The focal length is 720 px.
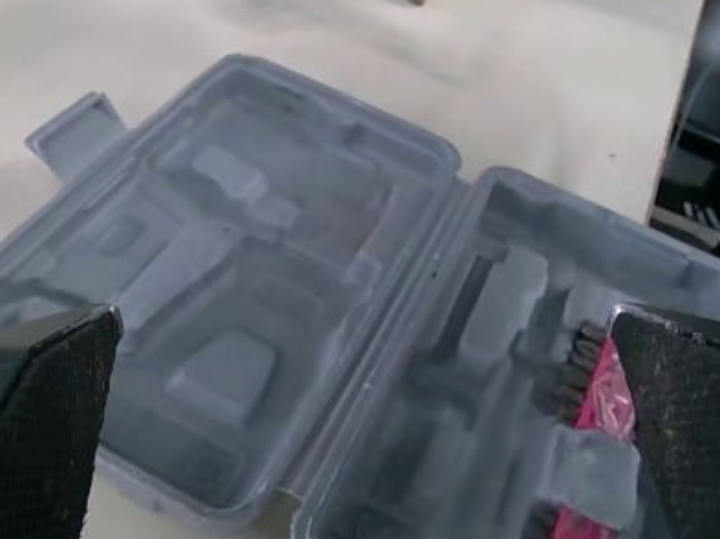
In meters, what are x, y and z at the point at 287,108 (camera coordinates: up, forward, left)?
(0.075, 0.333, 0.034)

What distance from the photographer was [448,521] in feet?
0.720

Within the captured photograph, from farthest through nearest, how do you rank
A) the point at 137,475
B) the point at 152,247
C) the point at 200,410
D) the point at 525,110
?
the point at 525,110 > the point at 152,247 > the point at 200,410 > the point at 137,475

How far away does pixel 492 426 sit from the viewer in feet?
0.804

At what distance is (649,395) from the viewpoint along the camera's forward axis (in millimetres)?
97

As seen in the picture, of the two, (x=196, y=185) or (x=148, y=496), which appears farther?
(x=196, y=185)

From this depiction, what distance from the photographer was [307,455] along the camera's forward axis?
0.212 meters

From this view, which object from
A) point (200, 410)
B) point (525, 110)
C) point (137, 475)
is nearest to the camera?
point (137, 475)

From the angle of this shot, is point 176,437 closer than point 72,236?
Yes

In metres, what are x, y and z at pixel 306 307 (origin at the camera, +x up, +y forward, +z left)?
(-0.014, 0.261, 0.020)

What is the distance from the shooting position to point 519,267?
0.287 metres

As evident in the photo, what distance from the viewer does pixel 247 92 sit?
1.094 ft

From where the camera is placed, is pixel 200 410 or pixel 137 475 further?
pixel 200 410

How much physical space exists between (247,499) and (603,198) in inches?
9.59

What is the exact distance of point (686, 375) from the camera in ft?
0.289

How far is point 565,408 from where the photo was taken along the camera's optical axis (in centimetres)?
25.8

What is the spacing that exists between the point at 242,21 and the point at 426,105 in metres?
0.110

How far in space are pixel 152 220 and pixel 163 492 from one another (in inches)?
4.49

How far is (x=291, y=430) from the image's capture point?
220mm

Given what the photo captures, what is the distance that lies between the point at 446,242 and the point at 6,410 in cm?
23.1

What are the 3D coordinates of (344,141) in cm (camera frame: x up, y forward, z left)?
(5.8, 32.9, 0.8)

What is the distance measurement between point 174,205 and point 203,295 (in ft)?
0.147

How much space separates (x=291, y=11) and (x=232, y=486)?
0.936 feet
